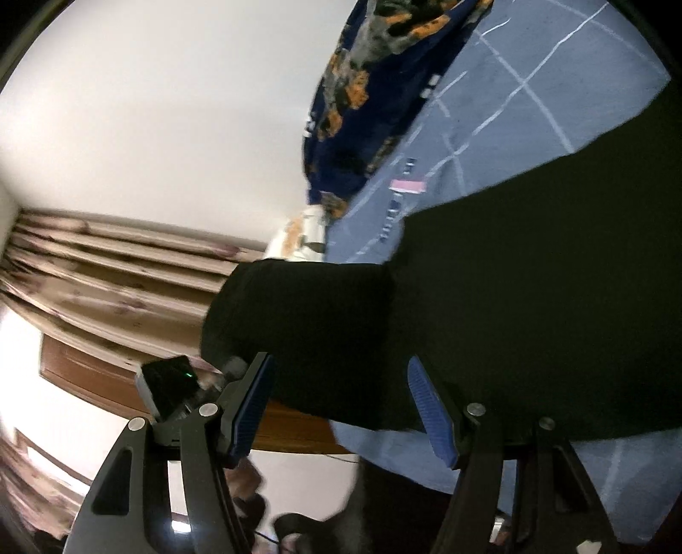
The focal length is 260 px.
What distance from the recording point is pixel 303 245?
795 millimetres

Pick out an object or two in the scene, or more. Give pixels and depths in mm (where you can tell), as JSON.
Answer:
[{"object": "black pants", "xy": [490, 307], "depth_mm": 171}, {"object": "sheet", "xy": [503, 102], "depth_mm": 170}, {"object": "wooden headboard", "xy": [107, 375]}]

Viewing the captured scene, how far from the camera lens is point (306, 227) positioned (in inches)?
31.87

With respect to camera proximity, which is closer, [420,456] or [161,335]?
[420,456]

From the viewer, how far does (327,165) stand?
0.528 metres

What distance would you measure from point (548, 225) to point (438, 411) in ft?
0.472

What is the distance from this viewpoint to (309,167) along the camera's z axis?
26.78 inches

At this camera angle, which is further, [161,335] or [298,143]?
[161,335]

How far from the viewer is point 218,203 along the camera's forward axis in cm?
94.6

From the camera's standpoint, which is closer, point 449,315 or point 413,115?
point 449,315

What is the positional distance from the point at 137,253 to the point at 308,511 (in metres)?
1.534

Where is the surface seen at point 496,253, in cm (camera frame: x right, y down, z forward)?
(11.8, -2.7, 17.2)

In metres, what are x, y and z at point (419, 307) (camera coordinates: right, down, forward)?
(0.078, 0.018, 0.250)

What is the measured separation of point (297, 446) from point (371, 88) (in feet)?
4.512

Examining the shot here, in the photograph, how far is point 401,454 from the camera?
0.234 m

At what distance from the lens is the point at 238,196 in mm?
906

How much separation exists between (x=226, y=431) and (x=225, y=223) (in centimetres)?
117.0

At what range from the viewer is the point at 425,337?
0.770 ft
